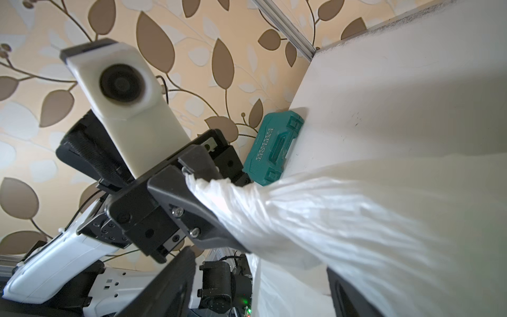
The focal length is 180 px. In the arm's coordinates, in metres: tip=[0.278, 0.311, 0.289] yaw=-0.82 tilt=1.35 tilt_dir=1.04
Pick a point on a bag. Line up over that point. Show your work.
Bag: at (220, 191)
Where the gripper would land: (258, 256)
Error right in the picture ≈ 0.016 m (as if seen from straight overhead; perspective puts the point's pixel left of the landing spot)
Error up in the picture ≈ 0.017 m
Picture right, in the arm's axes = (cos(yaw), sin(yaw)) = (cos(-0.82), sin(-0.82)) = (0.682, -0.731)
Picture up, in the arm's axes = (-sin(yaw), cos(yaw)) = (0.731, 0.682)
Move = error right × picture right + error up × picture up = 0.016 × (0.682, -0.731) + 0.017 × (0.731, 0.682) = (0.023, 0.000) m
Target = tip + move = (0.278, 0.311) + (0.023, 0.000) = (0.301, 0.311) m
Distance to move = √(0.023² + 0.000²) = 0.023 m
Lined up before moving (within 0.02 m)? 0.023 ≥ 0.02, so no
